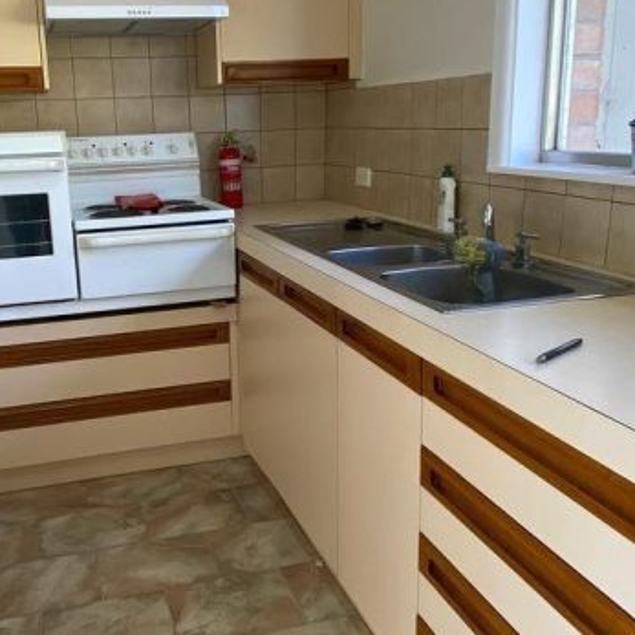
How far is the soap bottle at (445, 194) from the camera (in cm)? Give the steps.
Endpoints: (447, 164), (446, 233)
Physical span: about 20.5 cm
Span in the image = sqrt((447 - 446)^2 + (233 - 164)^2) = 69 px
Focal length: about 740 px
Depth = focal length * physical span / span in the image = 740 * 20.5 / 69 = 219.9 cm
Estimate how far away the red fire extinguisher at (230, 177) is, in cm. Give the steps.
Endpoints: (232, 134), (232, 210)
Physical span: about 30.2 cm
Span in the image = 210 - 134 = 76 px
Depth = focal length * physical span / span in the image = 740 * 30.2 / 76 = 294.1 cm
